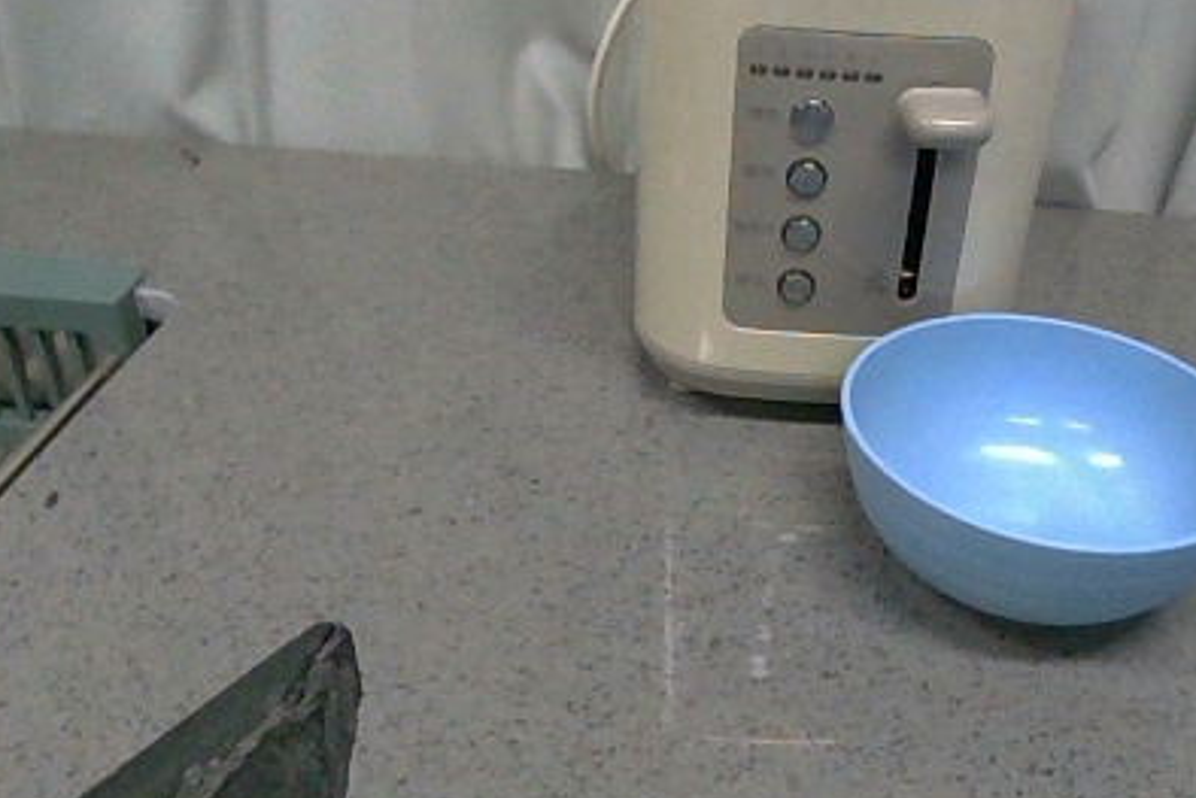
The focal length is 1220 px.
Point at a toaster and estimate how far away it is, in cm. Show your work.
Pixel: (854, 1)
Endpoints: (639, 110), (1049, 127)
Span in pixels = √((1049 - 639)² + (127 - 110)²) = 410 px
Real span ≈ 14.5 cm
Depth = focal length · real span / span in pixels = 1220 · 14.5 / 410 = 43.1 cm
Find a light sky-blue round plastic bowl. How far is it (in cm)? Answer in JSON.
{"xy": [1051, 471], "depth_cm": 44.7}
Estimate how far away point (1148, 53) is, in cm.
65.9
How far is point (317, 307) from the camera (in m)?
0.550
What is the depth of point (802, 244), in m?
0.435
